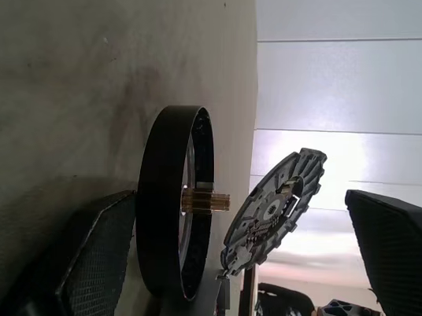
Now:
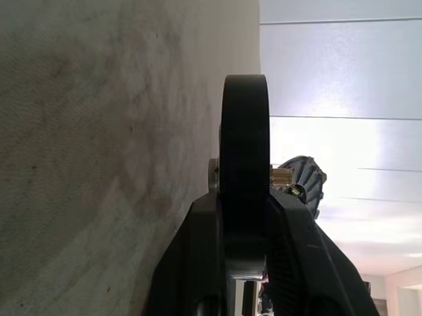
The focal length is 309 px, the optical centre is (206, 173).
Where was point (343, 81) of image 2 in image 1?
[338, 96]
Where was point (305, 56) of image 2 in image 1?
[301, 72]
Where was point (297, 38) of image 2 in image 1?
[293, 55]
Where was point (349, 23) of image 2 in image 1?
[343, 42]
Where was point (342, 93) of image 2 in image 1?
[336, 108]
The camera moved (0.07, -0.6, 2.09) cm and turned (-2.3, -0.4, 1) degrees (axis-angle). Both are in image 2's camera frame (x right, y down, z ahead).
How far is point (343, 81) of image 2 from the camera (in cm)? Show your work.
In image 1: (338, 96)
Lens distortion: small
Without the rotation = (338, 96) rotated by (2.3, 0.4, -1) degrees = (341, 80)
Disparity in x = 341 − 343 = -2 px, too small to triangulate
Depth by eye ≈ 86.4 cm
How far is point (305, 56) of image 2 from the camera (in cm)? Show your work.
In image 1: (301, 72)
Lens distortion: small
Without the rotation = (301, 72) rotated by (2.3, 0.4, -1) degrees = (303, 56)
Disparity in x = 303 − 305 = -2 px, too small to triangulate
Depth by eye ≈ 81.0 cm
